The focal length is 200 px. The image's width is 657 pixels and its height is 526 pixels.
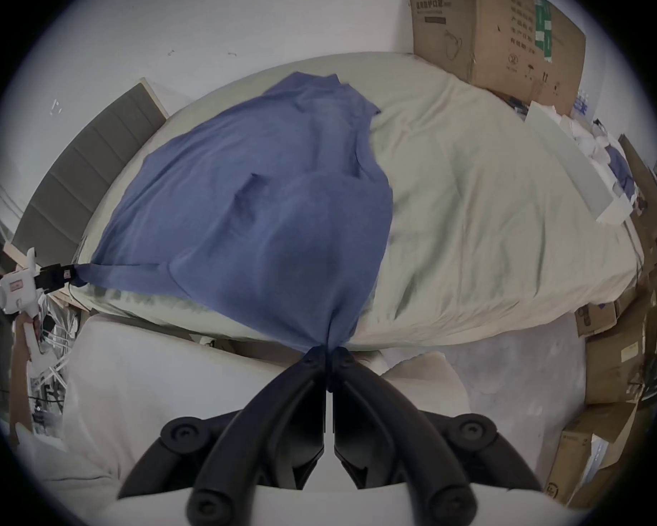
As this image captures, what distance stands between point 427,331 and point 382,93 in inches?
16.48

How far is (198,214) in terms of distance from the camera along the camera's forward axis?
211mm

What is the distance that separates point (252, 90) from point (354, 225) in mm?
670

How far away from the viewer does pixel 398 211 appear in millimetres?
178

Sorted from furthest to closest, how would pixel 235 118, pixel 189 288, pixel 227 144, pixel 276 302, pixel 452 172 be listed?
1. pixel 235 118
2. pixel 227 144
3. pixel 452 172
4. pixel 189 288
5. pixel 276 302

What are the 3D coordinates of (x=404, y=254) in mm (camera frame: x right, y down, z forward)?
(62, -7, 159)

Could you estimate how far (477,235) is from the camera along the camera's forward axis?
0.15 metres

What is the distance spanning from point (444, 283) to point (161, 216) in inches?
14.06

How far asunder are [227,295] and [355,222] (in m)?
0.12

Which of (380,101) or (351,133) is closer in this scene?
(351,133)

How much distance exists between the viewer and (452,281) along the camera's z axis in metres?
0.14

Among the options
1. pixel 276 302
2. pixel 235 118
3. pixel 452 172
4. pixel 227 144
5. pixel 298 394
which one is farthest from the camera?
pixel 235 118

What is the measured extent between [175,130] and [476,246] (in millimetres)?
918

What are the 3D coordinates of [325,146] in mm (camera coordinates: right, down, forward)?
(-3, -138, 218)

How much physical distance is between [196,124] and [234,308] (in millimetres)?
637

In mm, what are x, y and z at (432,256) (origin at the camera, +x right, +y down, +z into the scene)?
(86, -6, 154)

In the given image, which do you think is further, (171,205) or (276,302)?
(171,205)

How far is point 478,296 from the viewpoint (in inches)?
5.29

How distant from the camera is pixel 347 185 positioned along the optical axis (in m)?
0.17

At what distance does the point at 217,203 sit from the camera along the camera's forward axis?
21.2cm

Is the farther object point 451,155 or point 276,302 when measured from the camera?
point 451,155

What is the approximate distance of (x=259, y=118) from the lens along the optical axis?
0.30 meters

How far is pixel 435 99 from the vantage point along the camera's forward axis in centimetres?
27.6
